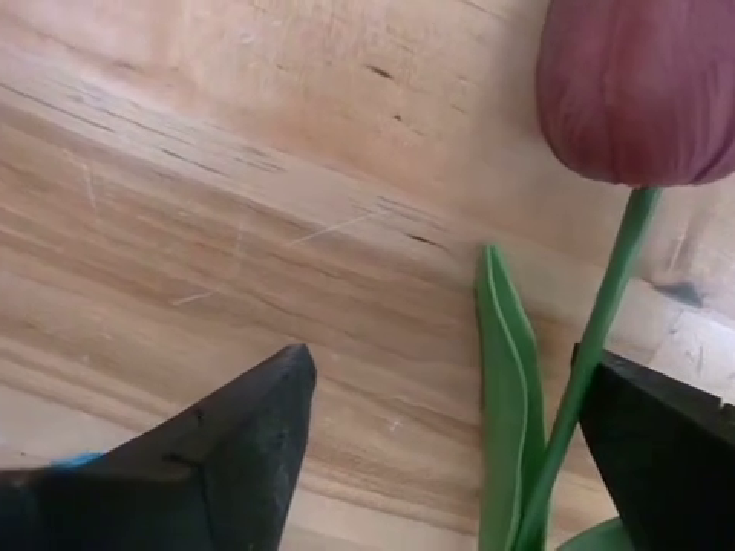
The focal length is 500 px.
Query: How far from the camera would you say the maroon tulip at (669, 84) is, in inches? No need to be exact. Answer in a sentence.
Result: Along the camera's viewing axis, the maroon tulip at (669, 84) is 3 in out.
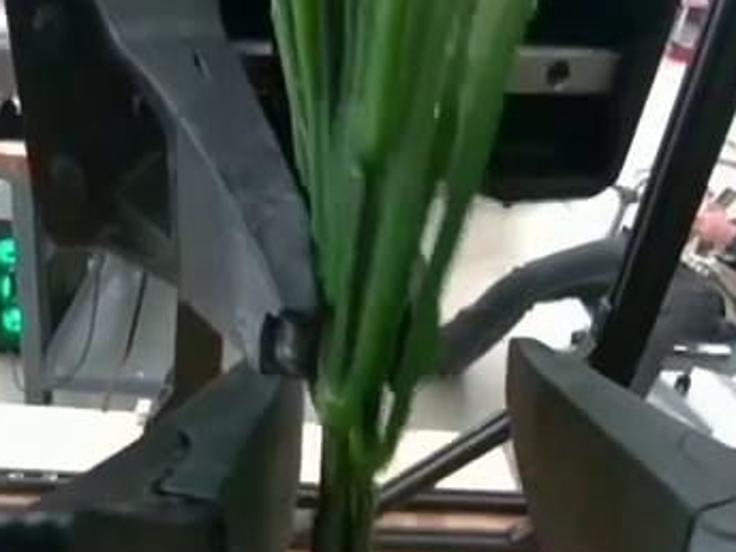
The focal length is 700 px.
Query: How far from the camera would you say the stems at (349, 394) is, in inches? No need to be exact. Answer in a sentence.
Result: Along the camera's viewing axis, the stems at (349, 394) is 3 in out.
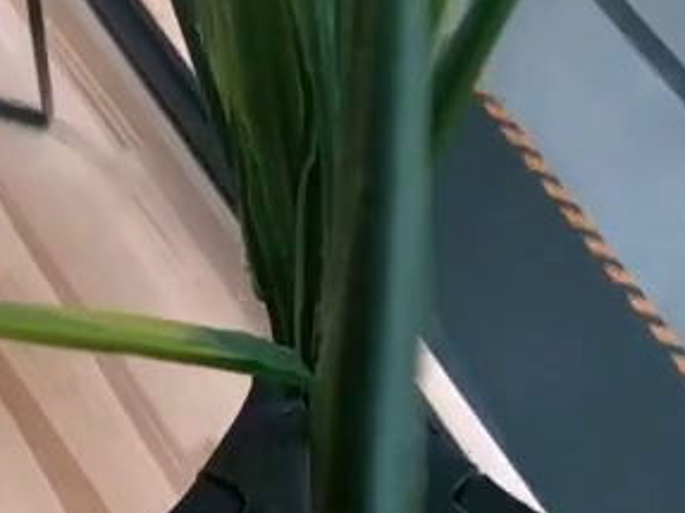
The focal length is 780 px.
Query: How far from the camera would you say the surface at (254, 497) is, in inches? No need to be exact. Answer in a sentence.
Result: Along the camera's viewing axis, the surface at (254, 497) is 3 in out.
